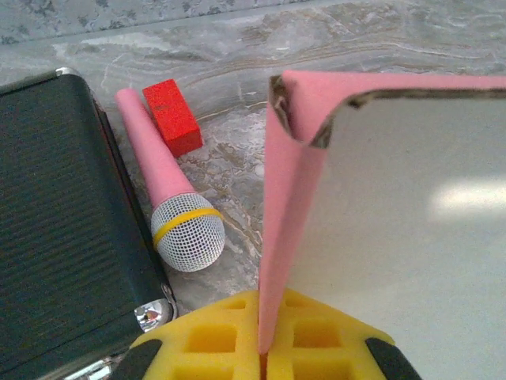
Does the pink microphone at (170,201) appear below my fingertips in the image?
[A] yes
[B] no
B
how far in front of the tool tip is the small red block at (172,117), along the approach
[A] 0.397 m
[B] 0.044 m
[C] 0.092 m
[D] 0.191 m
D
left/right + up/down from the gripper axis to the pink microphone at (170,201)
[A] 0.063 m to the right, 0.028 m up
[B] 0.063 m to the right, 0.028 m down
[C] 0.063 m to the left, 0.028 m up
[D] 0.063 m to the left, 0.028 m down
D
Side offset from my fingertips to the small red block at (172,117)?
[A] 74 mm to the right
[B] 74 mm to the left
B
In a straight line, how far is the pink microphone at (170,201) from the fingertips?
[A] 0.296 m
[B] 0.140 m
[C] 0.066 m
B
